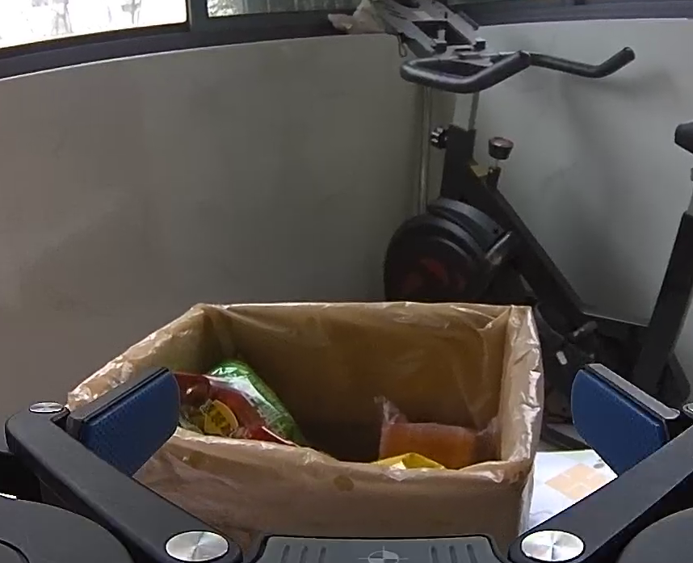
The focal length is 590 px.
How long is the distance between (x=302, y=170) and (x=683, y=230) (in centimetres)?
100.3

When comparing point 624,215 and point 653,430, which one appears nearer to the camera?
point 653,430

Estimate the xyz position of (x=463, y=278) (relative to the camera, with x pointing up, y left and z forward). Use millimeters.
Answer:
(6, -265, 1361)

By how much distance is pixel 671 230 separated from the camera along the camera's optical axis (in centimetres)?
123.8

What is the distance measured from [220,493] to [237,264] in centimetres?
125.8

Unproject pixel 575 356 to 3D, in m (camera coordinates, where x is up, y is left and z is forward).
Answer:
(-0.140, -0.408, 1.024)

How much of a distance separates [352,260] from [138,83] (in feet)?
2.689

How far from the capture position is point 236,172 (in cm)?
150.2

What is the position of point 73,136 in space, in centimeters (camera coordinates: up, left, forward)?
(31.2, 61.5, 122.8)

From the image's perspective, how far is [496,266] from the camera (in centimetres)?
130.2

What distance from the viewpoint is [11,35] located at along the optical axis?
1.242m

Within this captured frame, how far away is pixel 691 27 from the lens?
1.069 m

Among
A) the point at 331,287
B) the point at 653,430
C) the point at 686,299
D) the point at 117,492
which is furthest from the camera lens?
the point at 331,287

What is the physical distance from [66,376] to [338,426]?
1.057 metres

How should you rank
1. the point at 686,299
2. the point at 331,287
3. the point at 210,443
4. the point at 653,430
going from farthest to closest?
the point at 331,287, the point at 686,299, the point at 210,443, the point at 653,430

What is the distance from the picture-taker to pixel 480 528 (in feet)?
0.995

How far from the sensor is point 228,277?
1.571 metres

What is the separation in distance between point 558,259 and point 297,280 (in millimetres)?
728

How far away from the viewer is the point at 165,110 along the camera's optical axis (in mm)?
1343

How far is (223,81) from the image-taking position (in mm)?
1412

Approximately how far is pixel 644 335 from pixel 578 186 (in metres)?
0.494

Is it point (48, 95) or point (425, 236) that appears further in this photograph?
point (425, 236)

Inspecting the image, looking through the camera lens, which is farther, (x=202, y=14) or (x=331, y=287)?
(x=331, y=287)
